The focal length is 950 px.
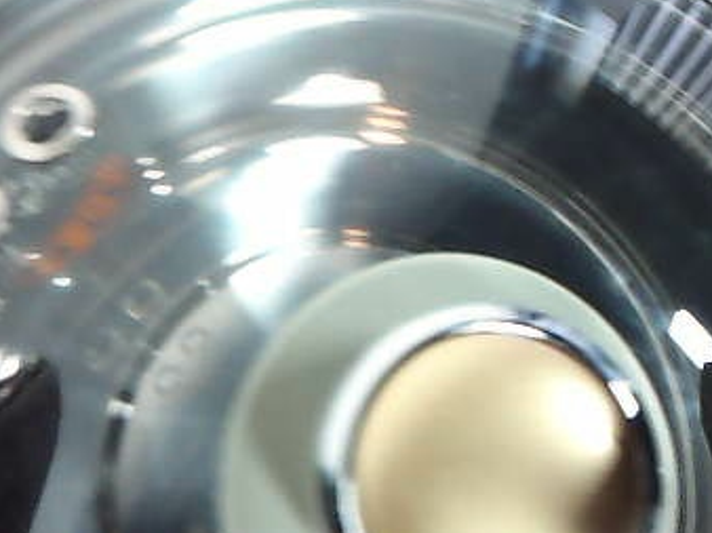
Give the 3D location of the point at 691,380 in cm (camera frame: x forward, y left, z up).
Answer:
(25.5, -8.9, -3.0)

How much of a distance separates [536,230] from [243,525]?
14.3 centimetres

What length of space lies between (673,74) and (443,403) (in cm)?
12.4

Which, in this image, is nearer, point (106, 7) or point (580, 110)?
point (106, 7)

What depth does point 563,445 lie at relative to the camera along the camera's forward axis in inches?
5.07

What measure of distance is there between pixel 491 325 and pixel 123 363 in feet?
0.478

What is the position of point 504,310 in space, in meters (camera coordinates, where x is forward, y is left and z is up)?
(0.134, -0.021, -0.006)

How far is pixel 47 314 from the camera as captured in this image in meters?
0.221

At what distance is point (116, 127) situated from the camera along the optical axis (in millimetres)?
207

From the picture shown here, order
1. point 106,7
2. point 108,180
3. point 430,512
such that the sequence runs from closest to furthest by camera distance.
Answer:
1. point 430,512
2. point 106,7
3. point 108,180

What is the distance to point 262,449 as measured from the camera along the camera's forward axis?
0.147 metres

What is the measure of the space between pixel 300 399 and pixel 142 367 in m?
0.131

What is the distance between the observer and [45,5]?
0.617 feet

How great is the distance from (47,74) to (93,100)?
12 millimetres

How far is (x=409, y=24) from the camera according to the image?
221 mm

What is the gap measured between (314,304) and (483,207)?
11.7 cm

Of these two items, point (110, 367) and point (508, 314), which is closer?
point (508, 314)

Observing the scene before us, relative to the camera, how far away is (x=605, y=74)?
0.223 m

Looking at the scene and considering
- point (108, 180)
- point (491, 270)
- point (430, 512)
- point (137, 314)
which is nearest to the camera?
point (430, 512)

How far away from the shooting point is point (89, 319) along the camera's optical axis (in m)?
0.236

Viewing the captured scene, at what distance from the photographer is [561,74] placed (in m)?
0.228

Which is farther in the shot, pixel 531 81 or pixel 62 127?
pixel 531 81

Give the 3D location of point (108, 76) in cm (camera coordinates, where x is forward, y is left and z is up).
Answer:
(19.9, 5.2, 4.0)
